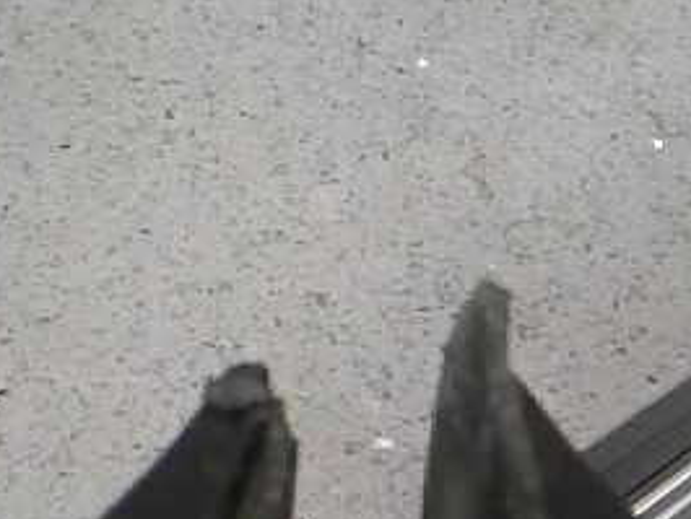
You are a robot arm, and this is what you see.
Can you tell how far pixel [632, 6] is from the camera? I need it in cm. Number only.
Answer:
43.7
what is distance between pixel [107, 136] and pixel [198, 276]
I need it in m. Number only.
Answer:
0.059
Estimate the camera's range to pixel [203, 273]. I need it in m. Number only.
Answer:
0.370
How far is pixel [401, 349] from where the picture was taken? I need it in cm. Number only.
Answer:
36.0
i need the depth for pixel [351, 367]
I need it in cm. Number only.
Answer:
35.7
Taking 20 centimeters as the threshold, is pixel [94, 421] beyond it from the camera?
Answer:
yep
